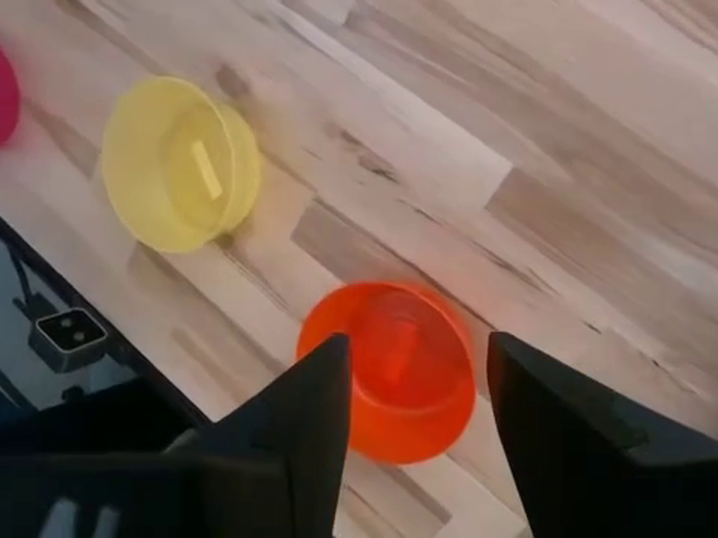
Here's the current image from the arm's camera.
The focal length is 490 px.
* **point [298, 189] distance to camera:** 35.5 cm
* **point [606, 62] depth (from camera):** 26.5 cm
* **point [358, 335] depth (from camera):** 35.4 cm
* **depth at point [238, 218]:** 36.8 cm
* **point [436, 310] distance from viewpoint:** 32.3 cm
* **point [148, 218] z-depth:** 39.6 cm
